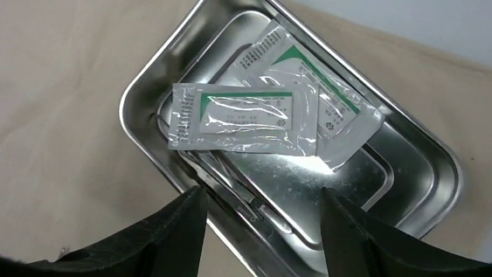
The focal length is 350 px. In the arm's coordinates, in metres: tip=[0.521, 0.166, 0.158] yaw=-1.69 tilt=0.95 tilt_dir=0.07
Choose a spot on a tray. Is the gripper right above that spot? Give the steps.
Tray: at (403, 176)
Spot straight below the gripper: (302, 177)
Gap right in the image ≈ 0.080 m
Gap up in the image ≈ 0.000 m
Image right, in the arm's axes = (cos(yaw), sin(yaw)) = (cos(-1.69), sin(-1.69)) = (-0.119, -0.993)
Image up, in the arm's axes = (-sin(yaw), cos(yaw)) = (0.993, -0.119)
Move = gap right × image right + gap up × image up = 0.080 × (-0.119, -0.993) + 0.000 × (0.993, -0.119) = (-0.010, -0.079) m
Goal = tip + move = (0.521, 0.166) + (-0.010, -0.079) = (0.511, 0.087) m
Distance to move = √((-0.010)² + (-0.079)²) = 0.080 m
Lined up (within 0.02 m)? 0.080 ≥ 0.02, so no
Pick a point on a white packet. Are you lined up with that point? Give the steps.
White packet: at (244, 120)
Spot straight below the gripper: (302, 177)
Gap right in the image ≈ -0.048 m
Gap up in the image ≈ 0.048 m
Image right, in the arm's axes = (cos(yaw), sin(yaw)) = (cos(-1.69), sin(-1.69)) = (-0.119, -0.993)
Image up, in the arm's axes = (-sin(yaw), cos(yaw)) = (0.993, -0.119)
Move = gap right × image right + gap up × image up = -0.048 × (-0.119, -0.993) + 0.048 × (0.993, -0.119) = (0.053, 0.042) m
Goal = tip + move = (0.521, 0.166) + (0.053, 0.042) = (0.574, 0.208) m
Distance to move = √(0.053² + 0.042²) = 0.068 m
Lined up (within 0.02 m)? 0.068 ≥ 0.02, so no
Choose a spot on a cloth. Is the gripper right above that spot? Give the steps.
Cloth: at (81, 10)
Spot straight below the gripper: (302, 177)
Gap right in the image ≈ -0.226 m
Gap up in the image ≈ 0.167 m
Image right, in the arm's axes = (cos(yaw), sin(yaw)) = (cos(-1.69), sin(-1.69)) = (-0.119, -0.993)
Image up, in the arm's axes = (-sin(yaw), cos(yaw)) = (0.993, -0.119)
Move = gap right × image right + gap up × image up = -0.226 × (-0.119, -0.993) + 0.167 × (0.993, -0.119) = (0.193, 0.205) m
Goal = tip + move = (0.521, 0.166) + (0.193, 0.205) = (0.714, 0.371) m
Distance to move = √(0.193² + 0.205²) = 0.282 m
Lined up (within 0.02 m)? 0.282 ≥ 0.02, so no
